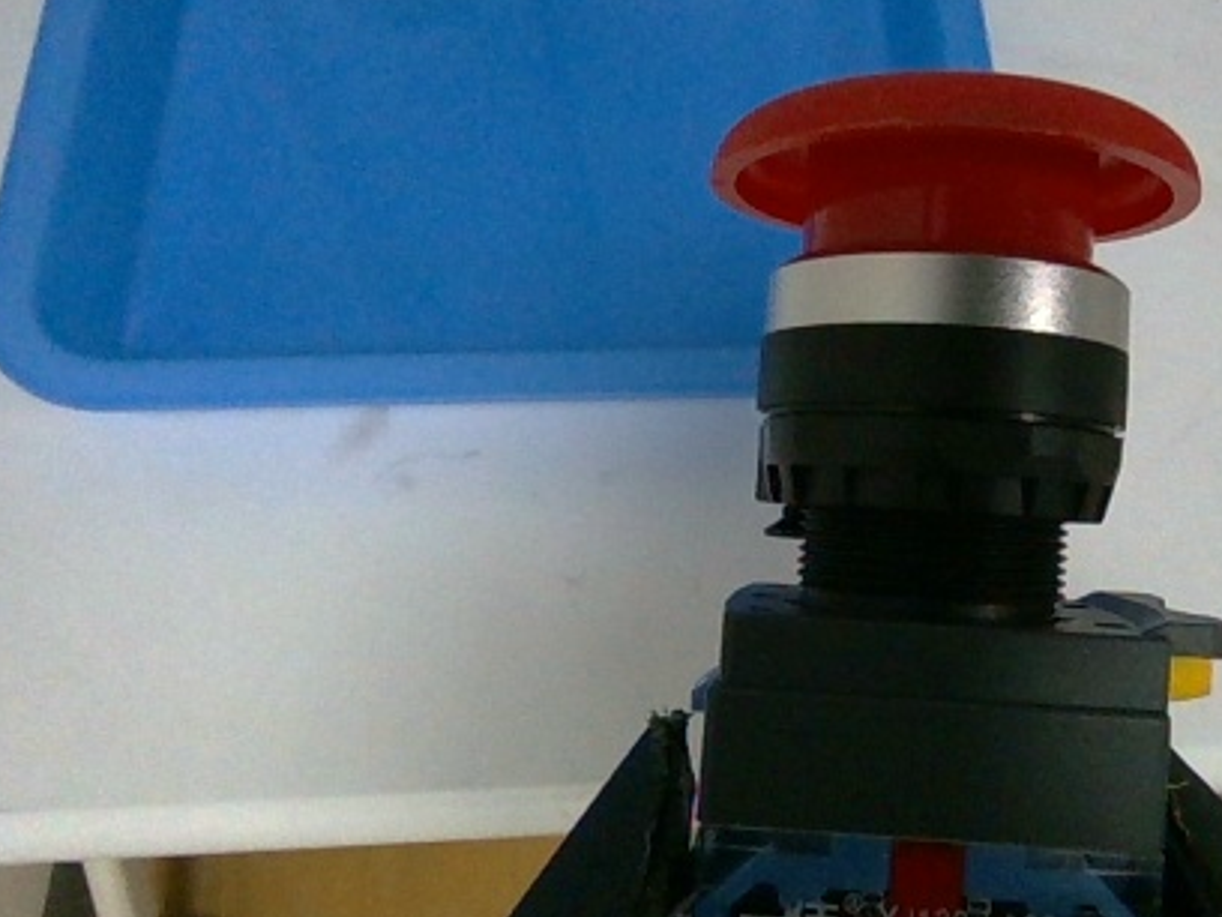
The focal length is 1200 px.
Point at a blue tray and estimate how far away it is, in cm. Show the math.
Pixel: (304, 181)
Opposite edges: (31, 73), (849, 73)
Span in the image = 849 - 31 = 818 px
Actual span: about 22.6 cm
Depth = focal length * actual span / span in the image = 1200 * 22.6 / 818 = 33.2 cm
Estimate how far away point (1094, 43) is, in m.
0.387
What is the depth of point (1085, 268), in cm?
8.5
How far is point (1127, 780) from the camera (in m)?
0.080
